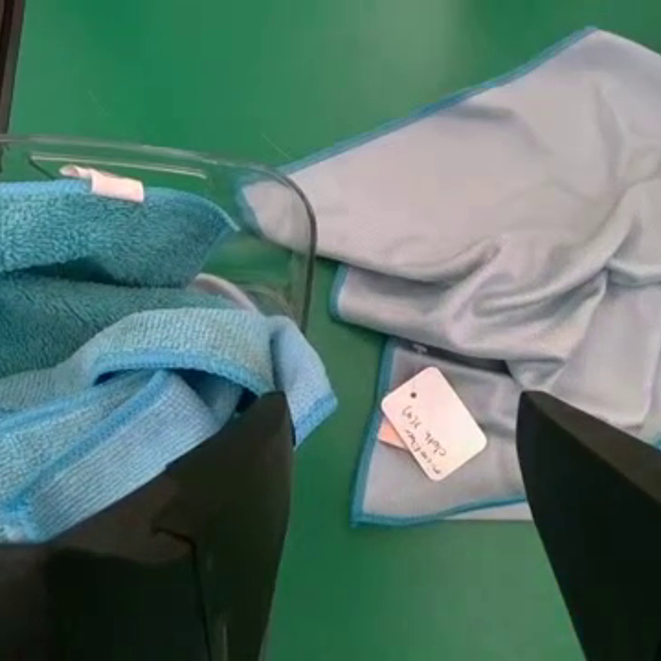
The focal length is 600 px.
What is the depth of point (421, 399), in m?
0.304
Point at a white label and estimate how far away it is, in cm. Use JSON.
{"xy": [425, 410], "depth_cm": 30.3}
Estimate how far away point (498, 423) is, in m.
0.304
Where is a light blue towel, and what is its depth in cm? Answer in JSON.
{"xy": [0, 461], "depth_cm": 20.0}
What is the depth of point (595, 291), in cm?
30.0
